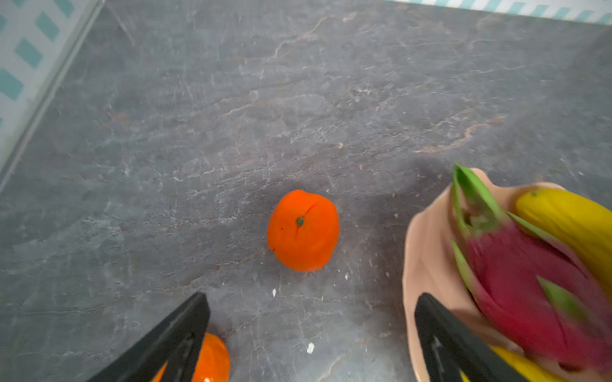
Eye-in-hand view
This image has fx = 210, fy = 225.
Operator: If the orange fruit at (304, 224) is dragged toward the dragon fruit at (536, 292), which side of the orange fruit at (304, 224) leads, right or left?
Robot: right
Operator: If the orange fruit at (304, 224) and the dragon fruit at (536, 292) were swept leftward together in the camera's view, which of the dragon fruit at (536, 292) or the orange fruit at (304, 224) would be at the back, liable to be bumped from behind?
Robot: the dragon fruit
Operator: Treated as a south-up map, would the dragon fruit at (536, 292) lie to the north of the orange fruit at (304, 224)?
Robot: yes
